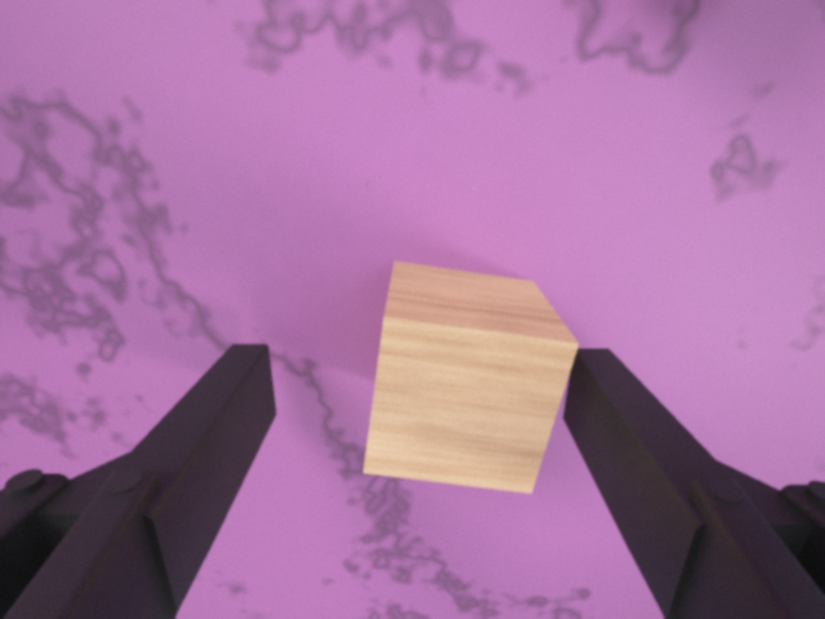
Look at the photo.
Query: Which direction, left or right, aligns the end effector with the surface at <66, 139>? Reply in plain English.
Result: Left, judging by the image.
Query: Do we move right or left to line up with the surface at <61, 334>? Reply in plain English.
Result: Left, as far as I can tell.
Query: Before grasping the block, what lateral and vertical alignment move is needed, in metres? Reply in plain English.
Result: Roughly 0.009 m right and 0.017 m up.
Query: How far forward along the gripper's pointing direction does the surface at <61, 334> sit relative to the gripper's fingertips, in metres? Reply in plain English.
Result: Roughly 0.012 m.
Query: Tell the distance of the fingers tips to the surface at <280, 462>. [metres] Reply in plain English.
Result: 0.060 m away.
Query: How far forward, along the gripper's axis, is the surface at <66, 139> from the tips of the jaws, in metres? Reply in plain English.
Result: 0.012 m more.
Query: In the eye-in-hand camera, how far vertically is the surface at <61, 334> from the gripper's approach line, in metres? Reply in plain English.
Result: A correction of 0.008 m up.
